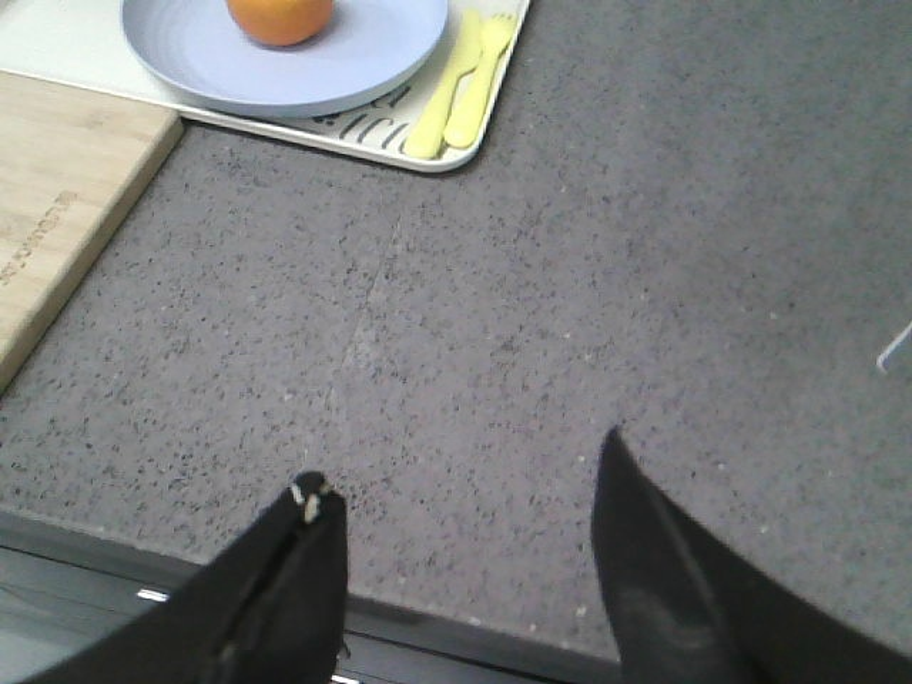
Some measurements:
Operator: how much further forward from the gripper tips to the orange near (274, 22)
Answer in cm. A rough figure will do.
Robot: 42 cm
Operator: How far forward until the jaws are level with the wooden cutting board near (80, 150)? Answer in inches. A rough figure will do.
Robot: 13 in
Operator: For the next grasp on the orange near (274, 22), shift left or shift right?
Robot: left
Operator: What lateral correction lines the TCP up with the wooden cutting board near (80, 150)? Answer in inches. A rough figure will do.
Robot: left by 9 in
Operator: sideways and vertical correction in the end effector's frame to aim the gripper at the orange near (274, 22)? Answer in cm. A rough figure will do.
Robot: left by 13 cm, then up by 10 cm
